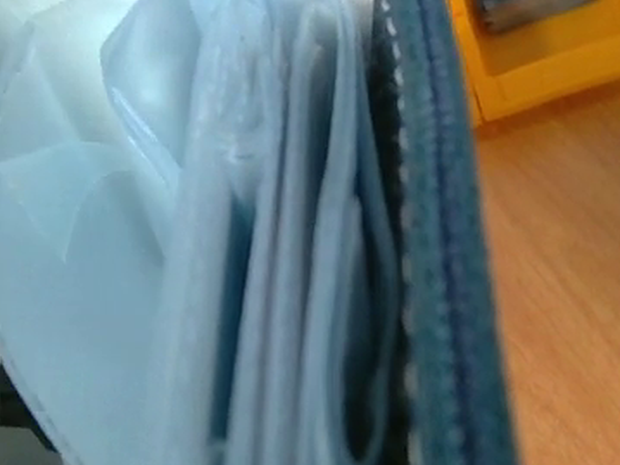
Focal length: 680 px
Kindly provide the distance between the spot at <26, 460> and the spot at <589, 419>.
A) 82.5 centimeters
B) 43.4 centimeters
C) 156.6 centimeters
B) 43.4 centimeters
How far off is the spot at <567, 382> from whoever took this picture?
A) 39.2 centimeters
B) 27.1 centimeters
A) 39.2 centimeters
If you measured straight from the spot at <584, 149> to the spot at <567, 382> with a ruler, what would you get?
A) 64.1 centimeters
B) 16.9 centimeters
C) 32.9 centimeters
B) 16.9 centimeters
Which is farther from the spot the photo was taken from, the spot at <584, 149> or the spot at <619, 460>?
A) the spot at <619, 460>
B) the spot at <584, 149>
B) the spot at <584, 149>
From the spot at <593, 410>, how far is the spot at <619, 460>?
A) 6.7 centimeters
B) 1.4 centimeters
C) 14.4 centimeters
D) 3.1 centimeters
D) 3.1 centimeters
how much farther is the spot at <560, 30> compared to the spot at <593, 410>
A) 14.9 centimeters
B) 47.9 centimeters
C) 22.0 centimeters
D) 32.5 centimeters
A) 14.9 centimeters
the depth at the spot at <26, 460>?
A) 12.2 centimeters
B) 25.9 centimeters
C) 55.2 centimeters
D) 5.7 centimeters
C) 55.2 centimeters
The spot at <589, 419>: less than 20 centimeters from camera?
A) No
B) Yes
A) No
